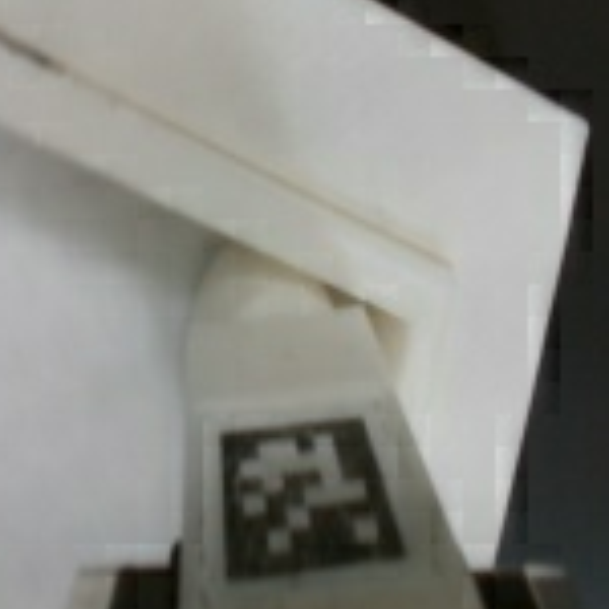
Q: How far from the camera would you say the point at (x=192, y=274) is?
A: around 13.6 cm
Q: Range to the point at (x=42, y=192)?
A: around 12.8 cm
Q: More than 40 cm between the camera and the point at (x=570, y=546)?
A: no
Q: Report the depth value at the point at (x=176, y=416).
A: around 14.1 cm
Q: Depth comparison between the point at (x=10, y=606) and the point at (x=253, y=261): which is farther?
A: the point at (x=10, y=606)
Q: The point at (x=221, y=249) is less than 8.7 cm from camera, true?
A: no
